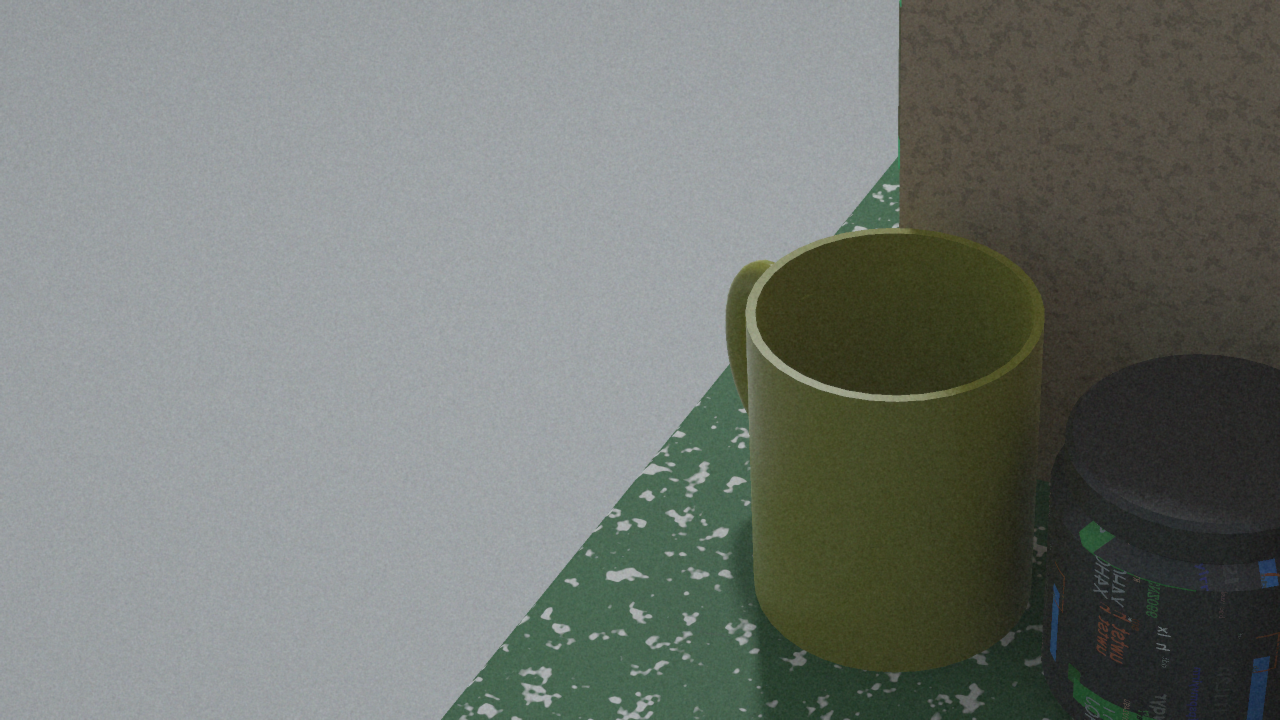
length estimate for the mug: 13.8 centimetres
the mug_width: 8.7 centimetres
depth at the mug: 78.8 centimetres
